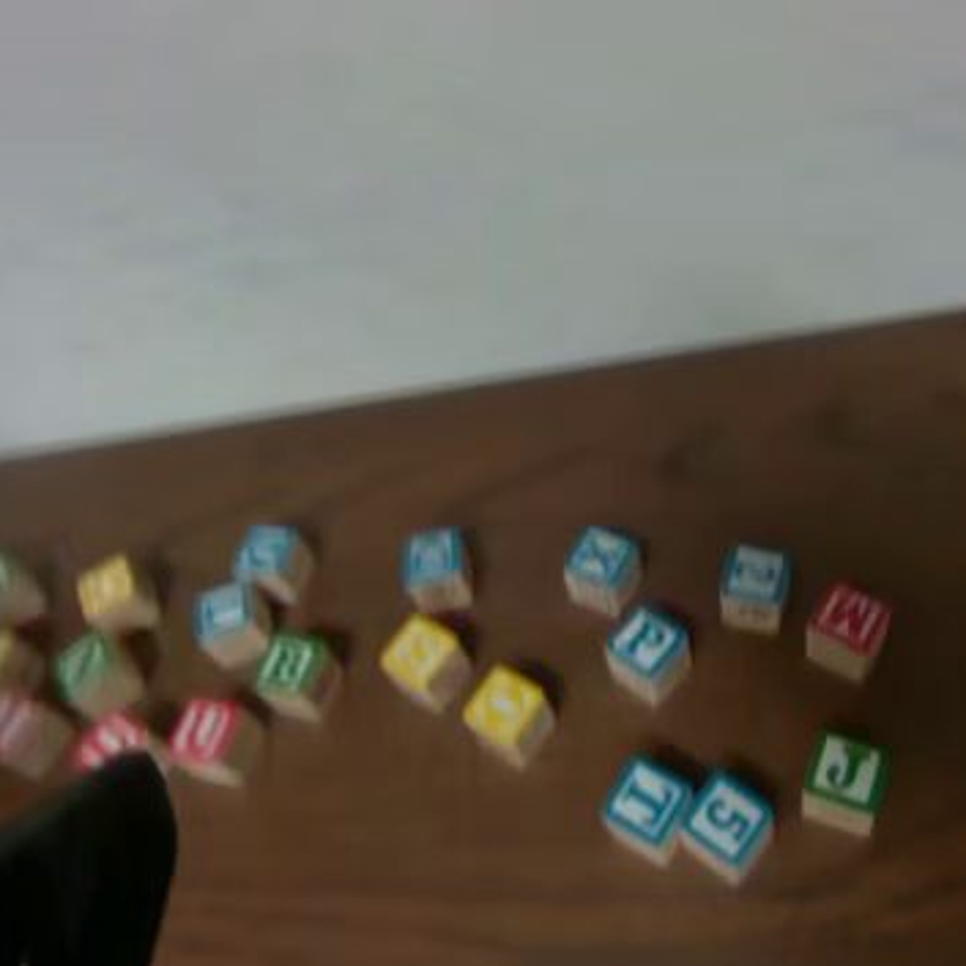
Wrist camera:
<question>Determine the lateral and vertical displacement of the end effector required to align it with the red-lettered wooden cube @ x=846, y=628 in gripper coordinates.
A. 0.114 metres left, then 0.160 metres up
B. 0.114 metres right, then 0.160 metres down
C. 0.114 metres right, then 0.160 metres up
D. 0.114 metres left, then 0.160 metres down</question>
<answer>B</answer>
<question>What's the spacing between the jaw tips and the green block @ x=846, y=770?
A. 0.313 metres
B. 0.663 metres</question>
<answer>A</answer>
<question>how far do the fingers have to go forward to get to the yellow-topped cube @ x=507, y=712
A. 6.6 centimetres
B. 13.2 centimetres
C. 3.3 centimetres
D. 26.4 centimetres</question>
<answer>D</answer>
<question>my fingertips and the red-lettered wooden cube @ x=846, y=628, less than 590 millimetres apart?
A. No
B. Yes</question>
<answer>B</answer>
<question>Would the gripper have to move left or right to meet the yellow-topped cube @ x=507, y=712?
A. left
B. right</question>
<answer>A</answer>
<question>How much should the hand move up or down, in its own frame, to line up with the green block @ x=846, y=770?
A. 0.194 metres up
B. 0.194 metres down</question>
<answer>B</answer>
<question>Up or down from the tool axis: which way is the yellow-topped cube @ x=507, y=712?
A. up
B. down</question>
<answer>B</answer>
